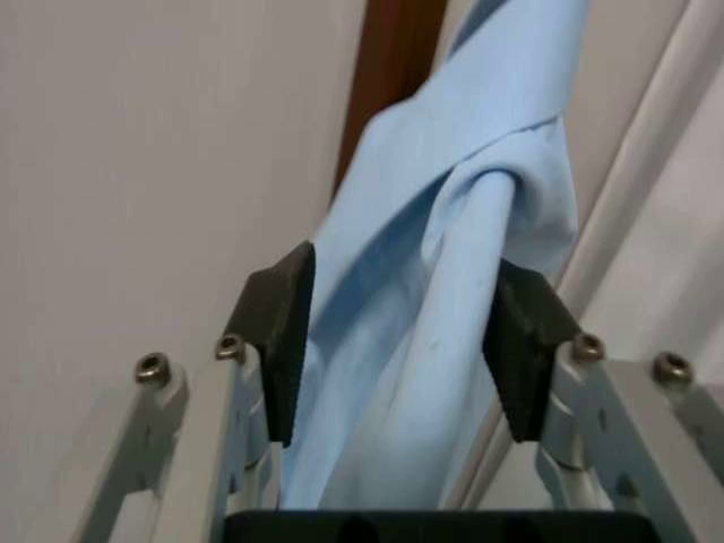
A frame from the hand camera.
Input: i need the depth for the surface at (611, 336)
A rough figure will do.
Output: 52cm.
